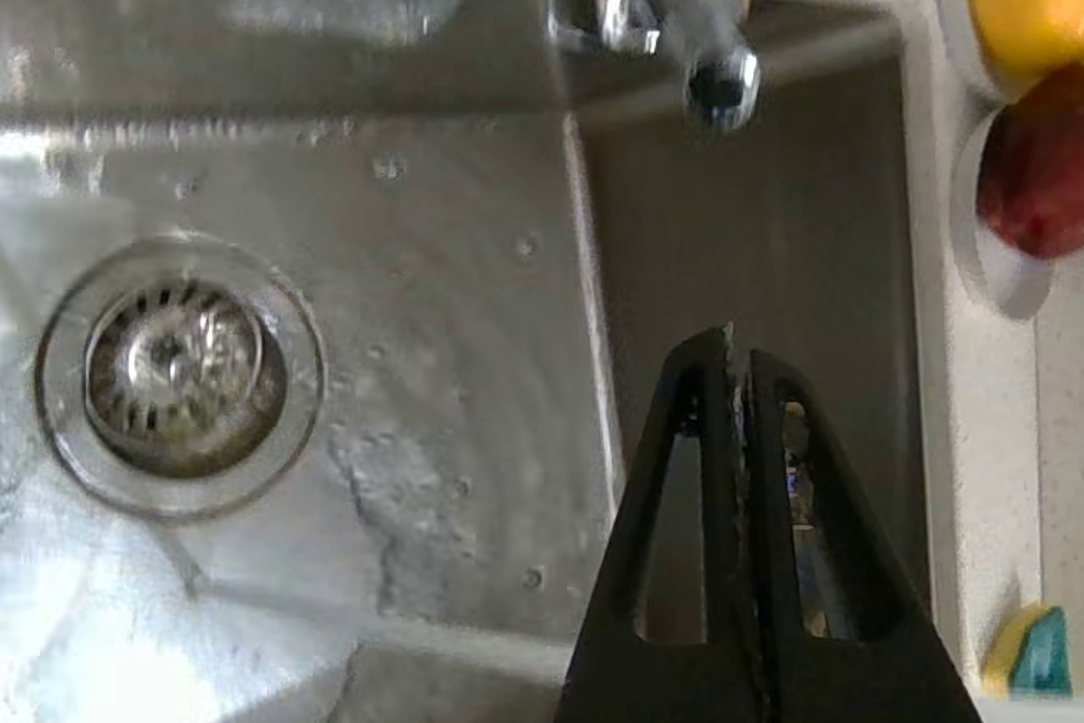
[request] When the drain is moved over to the tap, does it end up farther from the camera or closer to it?
[reply] closer
[request] Is the drain narrow enough to fit between gripper fingers opened all the way to 5 cm? (Y/N)
[reply] N.
[request] I need the drain at the tap. Do I move it left or right in the picture?
[reply] right
[request] Up or down: where is the tap in the image relative to the drain?
[reply] up
